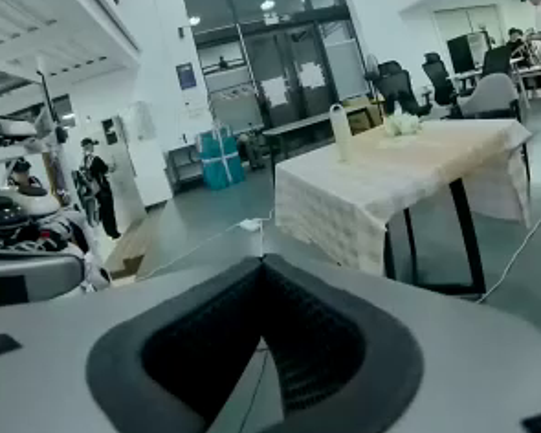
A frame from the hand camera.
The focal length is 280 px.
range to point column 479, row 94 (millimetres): 1663
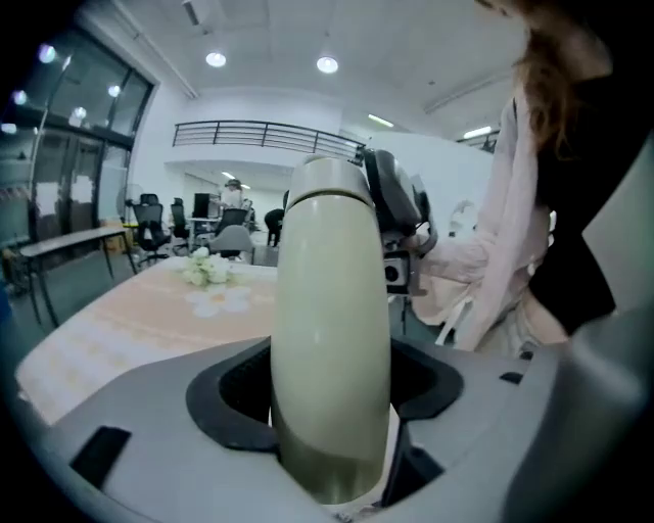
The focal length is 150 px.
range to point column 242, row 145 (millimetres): 3350
